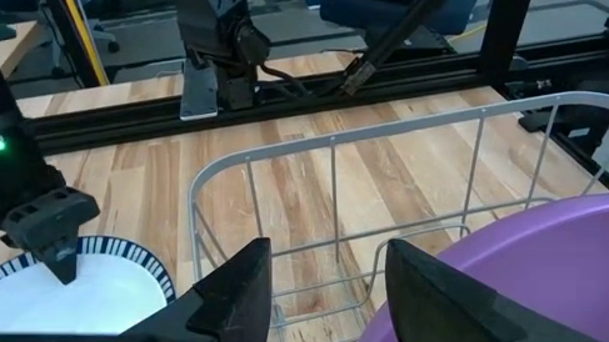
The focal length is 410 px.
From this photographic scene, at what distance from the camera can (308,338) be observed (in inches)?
12.71

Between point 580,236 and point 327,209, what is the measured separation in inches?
11.09

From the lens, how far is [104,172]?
1.652 feet

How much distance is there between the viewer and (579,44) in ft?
2.142

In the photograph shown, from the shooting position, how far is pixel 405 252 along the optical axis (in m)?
0.095

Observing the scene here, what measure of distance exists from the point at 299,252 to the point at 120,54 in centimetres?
266.3

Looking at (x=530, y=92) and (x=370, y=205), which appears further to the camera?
(x=530, y=92)

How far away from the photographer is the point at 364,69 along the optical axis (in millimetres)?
579

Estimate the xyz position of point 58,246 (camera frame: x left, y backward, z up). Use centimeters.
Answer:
(20.9, -32.7, -6.4)

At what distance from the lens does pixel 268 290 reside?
9.4 centimetres

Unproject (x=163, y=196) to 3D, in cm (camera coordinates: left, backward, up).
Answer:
(16.6, -46.5, -3.0)

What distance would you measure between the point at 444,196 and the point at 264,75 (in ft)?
1.201

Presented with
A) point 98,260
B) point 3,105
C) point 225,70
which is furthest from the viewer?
point 225,70

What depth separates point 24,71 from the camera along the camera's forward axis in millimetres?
2483

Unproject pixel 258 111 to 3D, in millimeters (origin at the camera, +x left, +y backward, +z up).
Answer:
(67, -578, 84)

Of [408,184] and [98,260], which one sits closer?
[98,260]

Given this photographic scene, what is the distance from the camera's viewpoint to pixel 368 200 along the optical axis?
44.6cm

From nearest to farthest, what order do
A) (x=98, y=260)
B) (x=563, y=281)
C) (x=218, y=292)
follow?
(x=218, y=292)
(x=563, y=281)
(x=98, y=260)

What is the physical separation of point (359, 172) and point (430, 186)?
0.081 metres

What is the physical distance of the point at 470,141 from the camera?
0.520 metres

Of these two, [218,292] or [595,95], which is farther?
[595,95]

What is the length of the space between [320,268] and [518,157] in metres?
0.279

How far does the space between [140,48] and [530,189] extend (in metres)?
2.766
